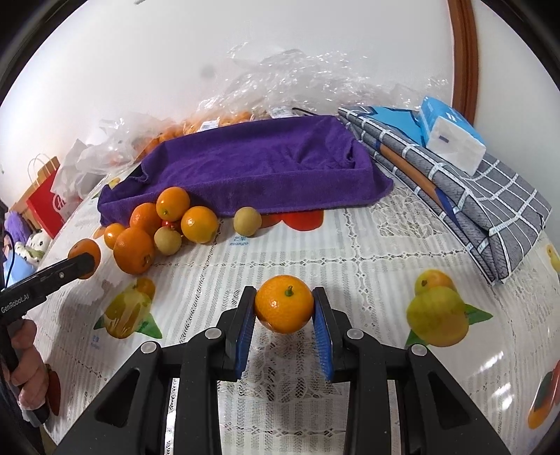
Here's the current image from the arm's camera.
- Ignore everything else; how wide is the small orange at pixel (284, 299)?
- 2.9 centimetres
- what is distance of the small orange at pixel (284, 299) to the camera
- 9.9 centimetres
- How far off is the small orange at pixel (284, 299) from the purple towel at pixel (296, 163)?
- 19.5 centimetres
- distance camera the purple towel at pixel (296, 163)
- 25.2 centimetres
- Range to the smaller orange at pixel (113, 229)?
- 18.4 centimetres
